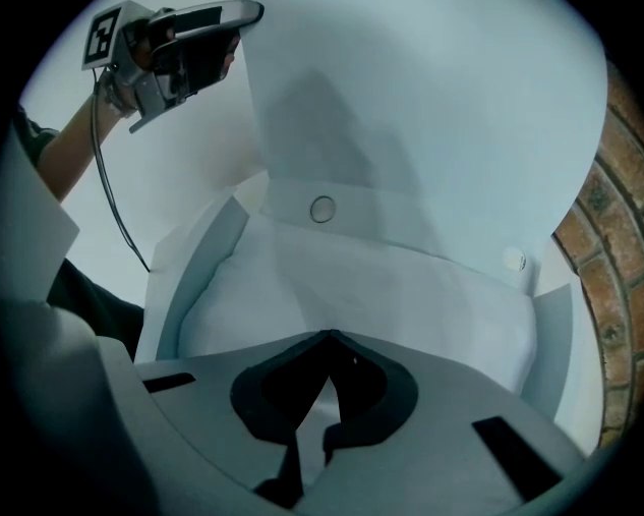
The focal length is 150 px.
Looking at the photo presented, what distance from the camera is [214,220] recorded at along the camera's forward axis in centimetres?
12.6

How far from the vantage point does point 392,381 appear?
50 mm

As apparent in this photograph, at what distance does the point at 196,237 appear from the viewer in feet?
0.39

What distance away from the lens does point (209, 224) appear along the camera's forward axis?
0.12m

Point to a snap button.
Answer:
(323,209)
